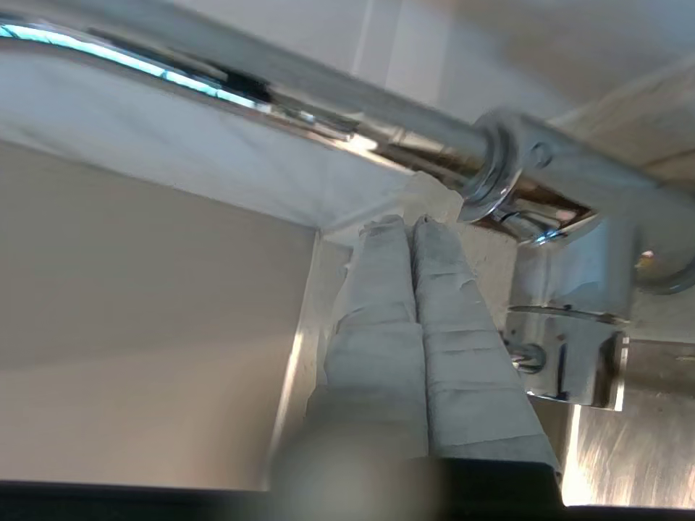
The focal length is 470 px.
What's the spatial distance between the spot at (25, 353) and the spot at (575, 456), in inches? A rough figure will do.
About 22 in.
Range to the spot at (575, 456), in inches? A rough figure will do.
About 17 in.
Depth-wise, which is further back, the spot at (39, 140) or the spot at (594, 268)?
The spot at (39, 140).
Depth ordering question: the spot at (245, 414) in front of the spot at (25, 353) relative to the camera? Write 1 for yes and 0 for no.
0
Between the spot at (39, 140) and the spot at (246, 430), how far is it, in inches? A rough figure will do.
About 15 in.
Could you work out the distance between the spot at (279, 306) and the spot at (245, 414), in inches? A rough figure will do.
About 5 in.
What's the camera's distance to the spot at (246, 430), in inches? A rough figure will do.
About 22 in.
